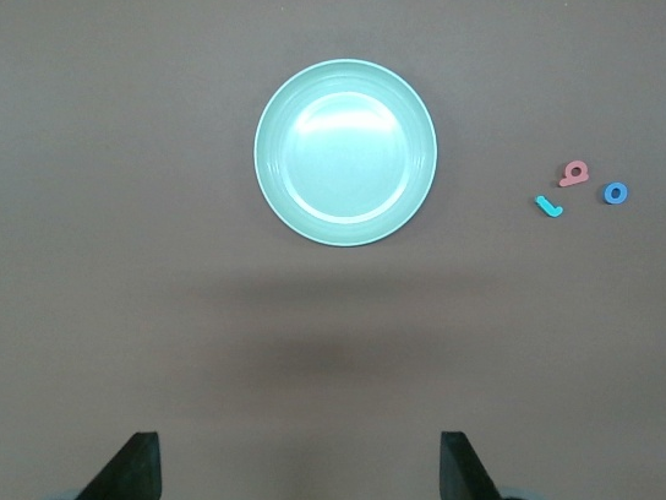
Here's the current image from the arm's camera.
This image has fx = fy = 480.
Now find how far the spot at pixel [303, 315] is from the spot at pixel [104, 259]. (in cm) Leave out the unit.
24.7
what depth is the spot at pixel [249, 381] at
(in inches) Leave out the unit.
23.1
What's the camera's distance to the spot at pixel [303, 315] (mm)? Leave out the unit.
571
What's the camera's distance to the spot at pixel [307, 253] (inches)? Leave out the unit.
22.0
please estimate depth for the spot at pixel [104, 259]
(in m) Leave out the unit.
0.566
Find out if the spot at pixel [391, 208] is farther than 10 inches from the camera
Yep.
